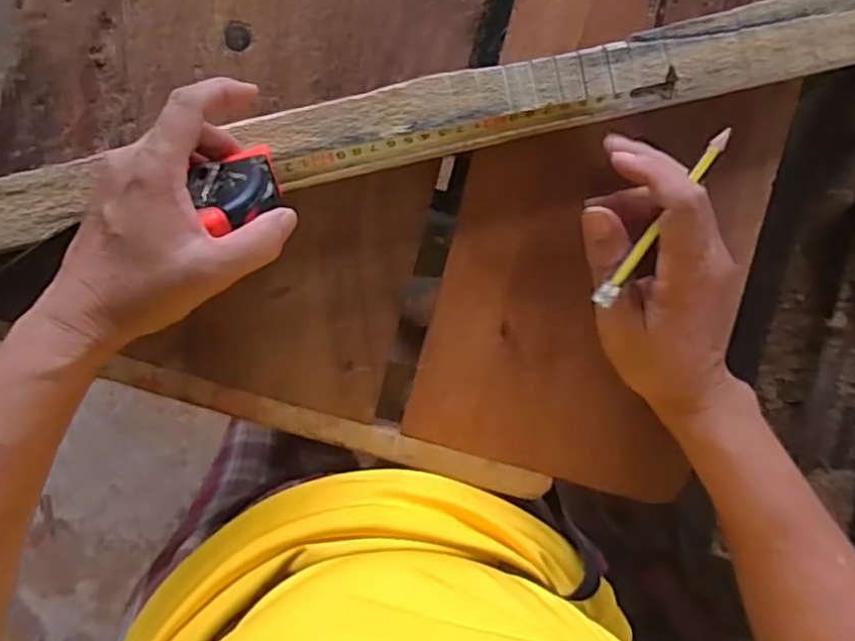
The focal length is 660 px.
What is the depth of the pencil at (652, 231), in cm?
32.7
